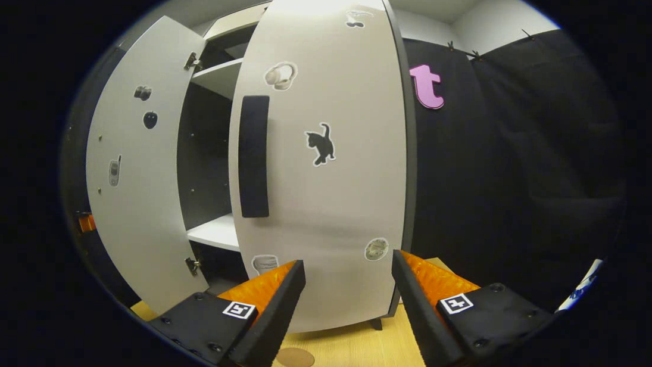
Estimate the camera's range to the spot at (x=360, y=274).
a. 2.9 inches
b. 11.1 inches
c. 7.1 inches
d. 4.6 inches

b.

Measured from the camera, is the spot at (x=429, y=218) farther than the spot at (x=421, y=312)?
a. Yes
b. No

a.

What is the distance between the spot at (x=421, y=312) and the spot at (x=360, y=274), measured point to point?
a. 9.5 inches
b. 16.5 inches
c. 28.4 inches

a.

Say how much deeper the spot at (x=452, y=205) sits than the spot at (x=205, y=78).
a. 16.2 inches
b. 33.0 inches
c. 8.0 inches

a.

